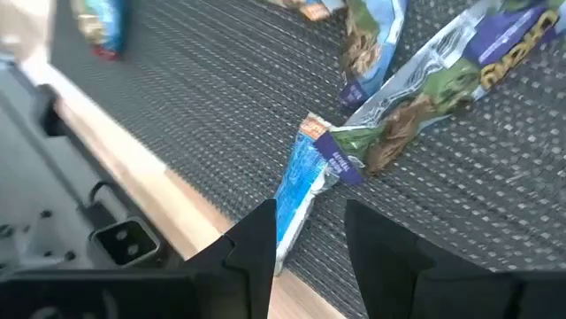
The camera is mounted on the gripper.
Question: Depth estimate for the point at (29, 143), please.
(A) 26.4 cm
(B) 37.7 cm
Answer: (B)

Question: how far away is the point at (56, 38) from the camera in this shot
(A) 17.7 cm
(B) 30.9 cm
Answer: (B)

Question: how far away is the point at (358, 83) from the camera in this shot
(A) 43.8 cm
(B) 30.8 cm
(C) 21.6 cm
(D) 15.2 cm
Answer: (D)

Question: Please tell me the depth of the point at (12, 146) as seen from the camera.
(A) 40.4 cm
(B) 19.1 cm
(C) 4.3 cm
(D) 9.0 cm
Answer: (A)

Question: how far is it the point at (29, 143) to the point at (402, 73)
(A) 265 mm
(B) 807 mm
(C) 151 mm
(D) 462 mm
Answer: (D)

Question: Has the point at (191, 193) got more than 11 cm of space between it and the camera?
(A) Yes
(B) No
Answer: (A)

